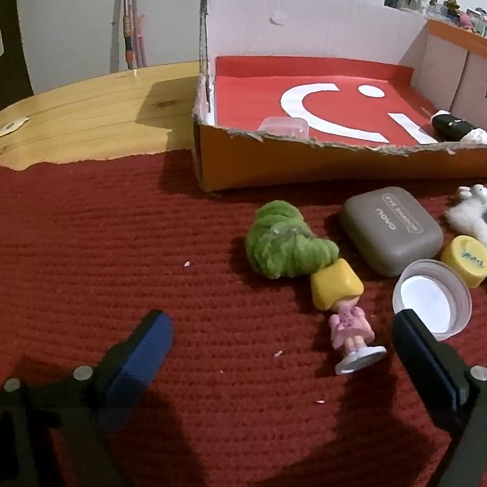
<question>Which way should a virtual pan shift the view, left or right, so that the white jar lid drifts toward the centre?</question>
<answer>Right.</answer>
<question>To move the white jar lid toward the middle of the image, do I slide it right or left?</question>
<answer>Left.</answer>
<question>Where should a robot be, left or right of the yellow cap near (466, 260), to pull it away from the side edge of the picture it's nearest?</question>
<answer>Left.</answer>
